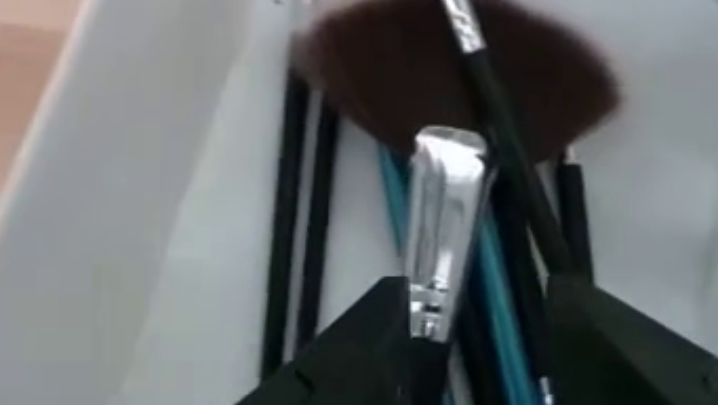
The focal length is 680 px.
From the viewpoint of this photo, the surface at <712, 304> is 145 mm away.
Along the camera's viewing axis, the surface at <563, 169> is 154 mm out.
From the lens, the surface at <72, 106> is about 125 mm away.
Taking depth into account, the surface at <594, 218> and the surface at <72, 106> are 111 mm apart.
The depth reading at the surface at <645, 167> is 157 mm.
